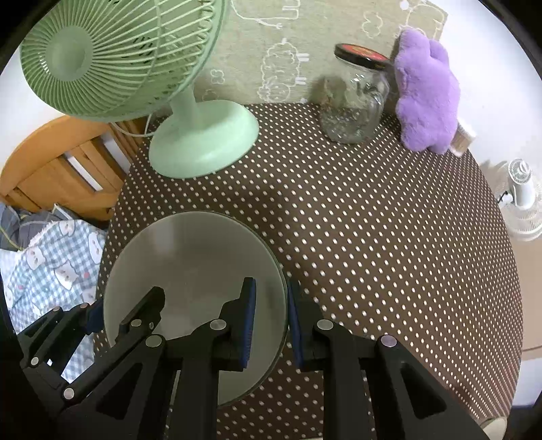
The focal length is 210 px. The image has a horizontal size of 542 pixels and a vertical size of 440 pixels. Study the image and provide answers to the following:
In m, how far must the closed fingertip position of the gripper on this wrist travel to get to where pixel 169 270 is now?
0.08

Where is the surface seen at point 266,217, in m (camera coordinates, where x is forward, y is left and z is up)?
(0.217, 0.003, 0.014)

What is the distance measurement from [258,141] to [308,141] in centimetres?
6.9

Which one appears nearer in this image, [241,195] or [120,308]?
[120,308]

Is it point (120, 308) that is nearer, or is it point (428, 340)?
point (120, 308)

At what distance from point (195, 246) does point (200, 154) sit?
0.489ft

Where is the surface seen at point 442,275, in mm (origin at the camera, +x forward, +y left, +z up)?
(181, -207, -53)

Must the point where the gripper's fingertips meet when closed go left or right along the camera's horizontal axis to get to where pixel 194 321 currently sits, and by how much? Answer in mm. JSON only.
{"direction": "left", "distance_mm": 59}

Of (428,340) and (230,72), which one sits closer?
(428,340)

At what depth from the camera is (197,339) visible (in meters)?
0.07

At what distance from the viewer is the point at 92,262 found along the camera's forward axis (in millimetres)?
441

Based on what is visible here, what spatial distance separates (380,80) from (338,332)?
0.25 metres

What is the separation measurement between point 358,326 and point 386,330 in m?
0.03

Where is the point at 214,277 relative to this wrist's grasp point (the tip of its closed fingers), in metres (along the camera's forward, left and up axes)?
(0.020, 0.042, 0.002)

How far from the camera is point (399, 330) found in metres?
0.16

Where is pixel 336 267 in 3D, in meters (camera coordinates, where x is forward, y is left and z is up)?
(0.192, -0.064, -0.035)

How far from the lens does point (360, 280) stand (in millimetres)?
187

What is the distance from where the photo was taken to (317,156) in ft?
0.83

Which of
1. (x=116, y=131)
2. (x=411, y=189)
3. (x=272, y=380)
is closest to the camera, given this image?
(x=272, y=380)

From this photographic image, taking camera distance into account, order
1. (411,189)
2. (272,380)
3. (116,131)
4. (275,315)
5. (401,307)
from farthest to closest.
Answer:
1. (116,131)
2. (411,189)
3. (401,307)
4. (272,380)
5. (275,315)

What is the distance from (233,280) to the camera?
142mm

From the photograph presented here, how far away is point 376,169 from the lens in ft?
0.80

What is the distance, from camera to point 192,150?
0.24 m

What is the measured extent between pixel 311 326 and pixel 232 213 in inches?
6.46

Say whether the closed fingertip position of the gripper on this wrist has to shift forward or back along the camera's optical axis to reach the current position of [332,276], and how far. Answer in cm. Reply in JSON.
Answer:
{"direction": "forward", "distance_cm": 6.0}

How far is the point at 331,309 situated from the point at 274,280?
0.316 feet

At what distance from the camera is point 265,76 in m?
0.27
